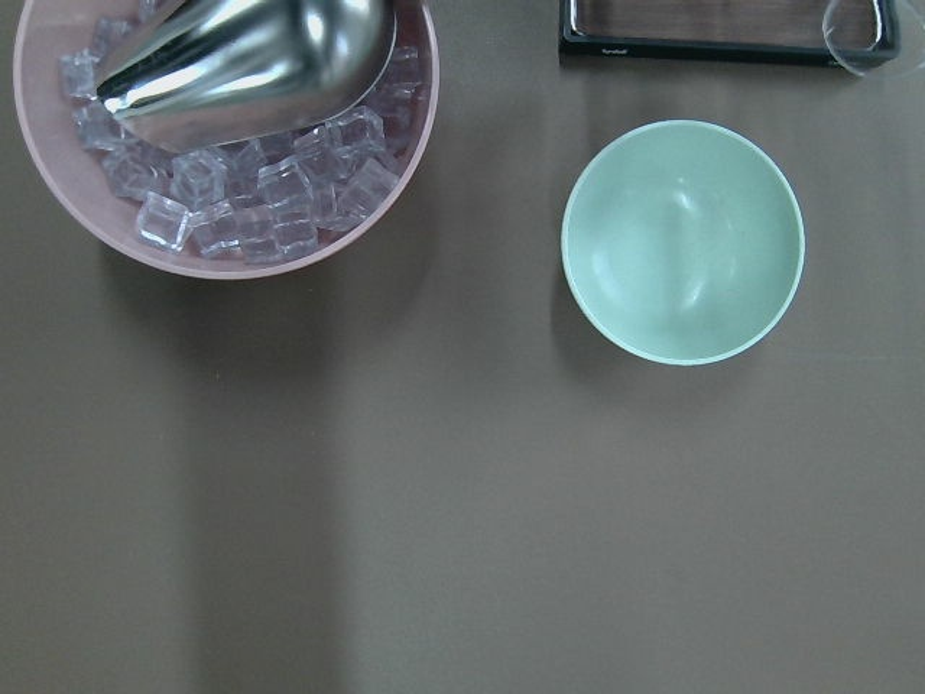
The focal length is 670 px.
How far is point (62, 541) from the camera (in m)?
0.397
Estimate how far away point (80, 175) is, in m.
0.338
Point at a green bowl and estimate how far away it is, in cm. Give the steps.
Pixel: (685, 245)
Edges: (683, 120), (683, 365)
Apparent size = 365 − 120 = 245 px
Physical size ≈ 13.7 cm
Depth = focal length × physical size / apparent size = 670 × 13.7 / 245 = 37.5 cm
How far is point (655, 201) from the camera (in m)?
0.415
